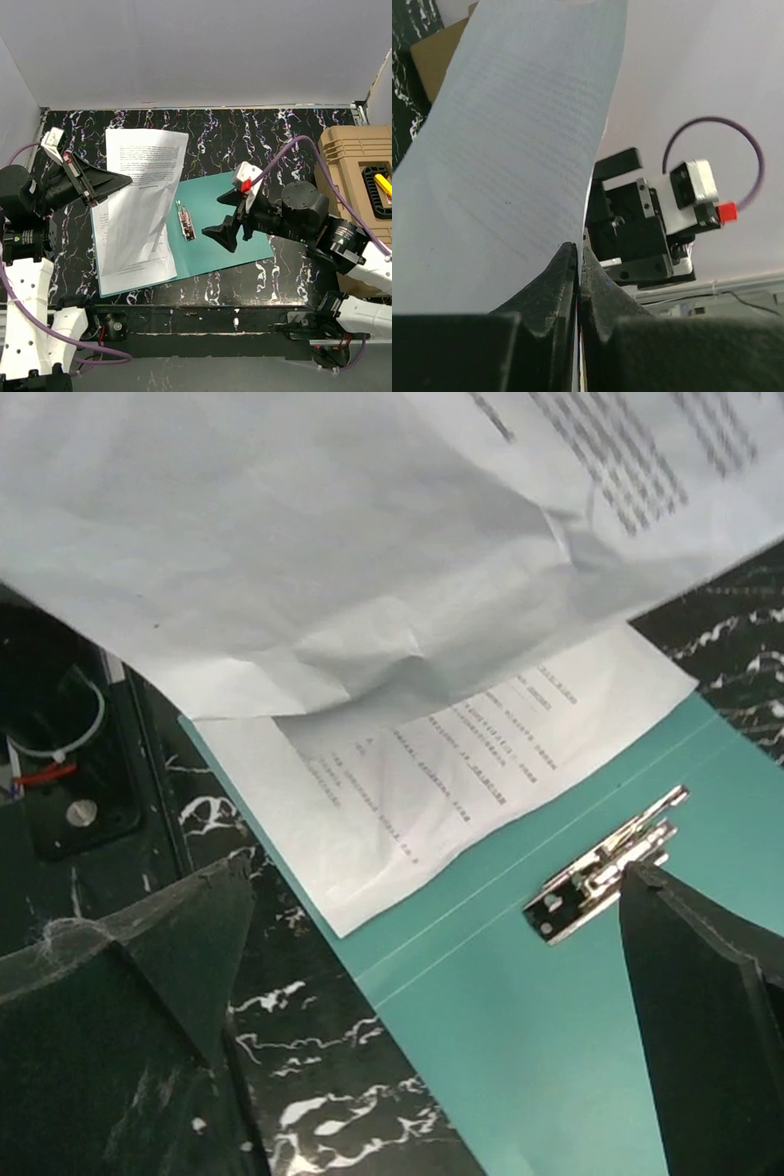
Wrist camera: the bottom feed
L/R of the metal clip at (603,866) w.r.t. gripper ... Right
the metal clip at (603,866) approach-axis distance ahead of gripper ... 17cm
